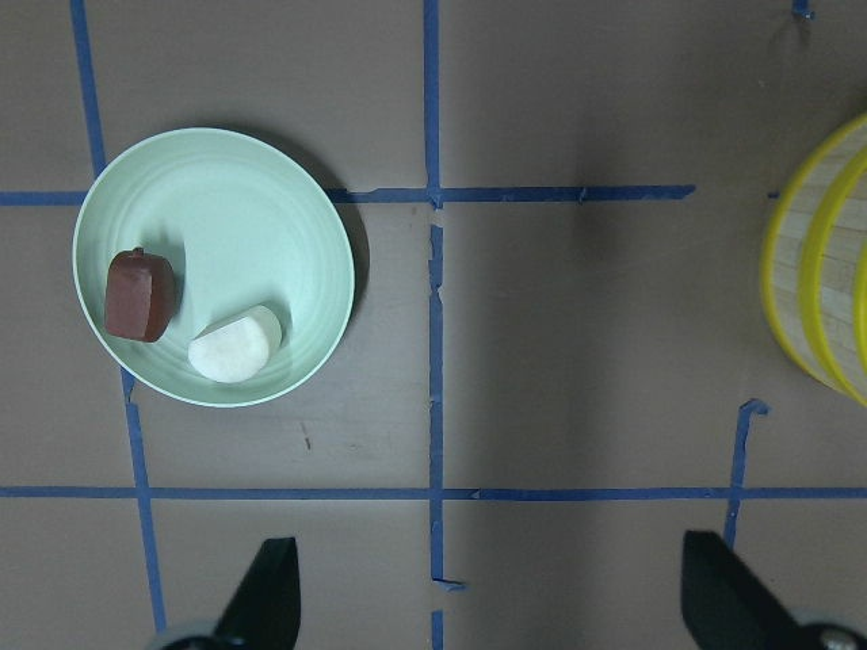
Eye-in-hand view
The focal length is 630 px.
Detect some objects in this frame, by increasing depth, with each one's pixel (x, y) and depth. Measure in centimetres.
- yellow mesh basket: [814, 264], 39.4 cm
- light green plate: [240, 224], 45.4 cm

